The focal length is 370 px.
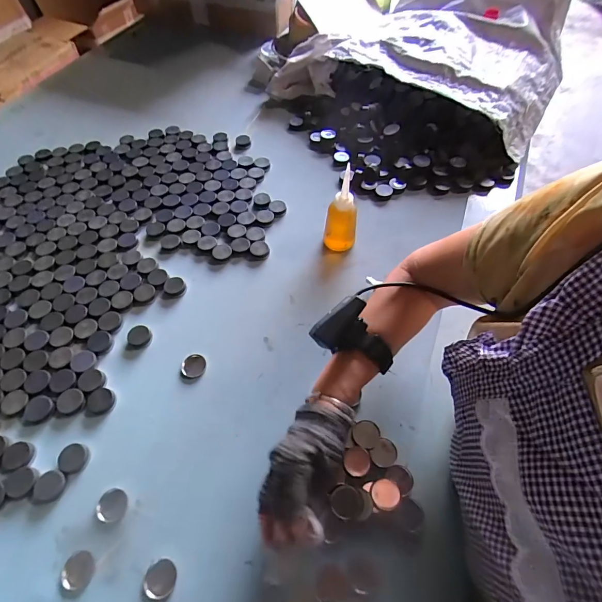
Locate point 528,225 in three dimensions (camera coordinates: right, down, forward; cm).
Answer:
(18.6, -6.1, 30.1)

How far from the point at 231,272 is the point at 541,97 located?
0.742 meters

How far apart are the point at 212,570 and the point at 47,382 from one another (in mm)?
332

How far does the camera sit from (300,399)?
0.504 m

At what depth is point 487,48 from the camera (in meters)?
0.797

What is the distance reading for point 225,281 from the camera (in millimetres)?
615

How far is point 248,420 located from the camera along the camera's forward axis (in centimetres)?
49.6

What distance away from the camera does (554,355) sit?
0.814ft

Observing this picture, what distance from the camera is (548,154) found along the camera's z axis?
1740mm

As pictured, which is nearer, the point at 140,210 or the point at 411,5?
the point at 140,210

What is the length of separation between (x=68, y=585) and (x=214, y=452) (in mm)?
190

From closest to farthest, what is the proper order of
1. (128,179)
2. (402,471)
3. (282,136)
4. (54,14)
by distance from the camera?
(402,471) < (128,179) < (282,136) < (54,14)

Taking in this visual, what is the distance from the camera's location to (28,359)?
52.9 centimetres

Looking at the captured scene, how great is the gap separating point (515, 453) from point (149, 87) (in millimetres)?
1376

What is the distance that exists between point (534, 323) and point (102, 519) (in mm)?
485

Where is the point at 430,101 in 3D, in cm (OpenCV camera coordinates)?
(26.2, -40.4, 74.8)

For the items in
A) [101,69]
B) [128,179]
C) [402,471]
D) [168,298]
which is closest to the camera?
[402,471]

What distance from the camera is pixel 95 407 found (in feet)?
1.621

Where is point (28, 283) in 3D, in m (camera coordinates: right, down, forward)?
(-0.445, -0.029, 0.602)

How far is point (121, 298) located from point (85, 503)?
289mm

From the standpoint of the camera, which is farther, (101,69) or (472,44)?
(101,69)

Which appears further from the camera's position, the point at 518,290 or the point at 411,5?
the point at 411,5

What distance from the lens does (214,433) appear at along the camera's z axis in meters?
0.487
